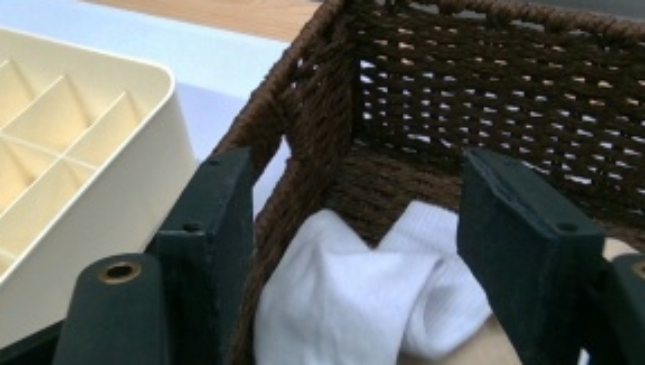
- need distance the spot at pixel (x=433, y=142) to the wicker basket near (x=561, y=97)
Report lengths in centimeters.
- 8.7cm
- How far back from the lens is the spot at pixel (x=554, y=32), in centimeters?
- 22.6cm
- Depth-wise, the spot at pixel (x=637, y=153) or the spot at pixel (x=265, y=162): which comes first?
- the spot at pixel (x=265, y=162)
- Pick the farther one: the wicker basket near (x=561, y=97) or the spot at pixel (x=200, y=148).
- the spot at pixel (x=200, y=148)
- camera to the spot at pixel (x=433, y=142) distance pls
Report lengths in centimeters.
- 32.0cm
